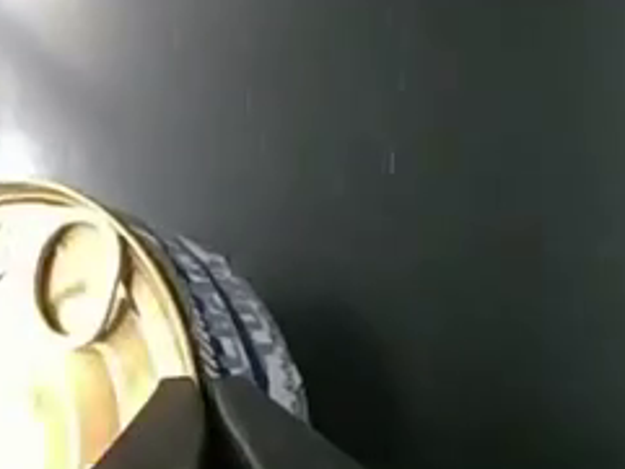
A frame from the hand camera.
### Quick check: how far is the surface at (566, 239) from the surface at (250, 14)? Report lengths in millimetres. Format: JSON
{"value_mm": 84}

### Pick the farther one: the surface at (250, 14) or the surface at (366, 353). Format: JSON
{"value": "surface at (250, 14)"}

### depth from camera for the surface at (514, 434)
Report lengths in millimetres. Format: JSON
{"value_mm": 142}

